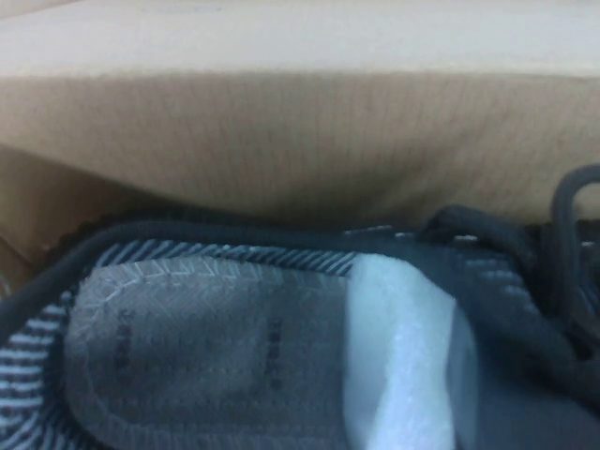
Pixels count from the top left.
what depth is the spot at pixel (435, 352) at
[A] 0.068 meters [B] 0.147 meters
B

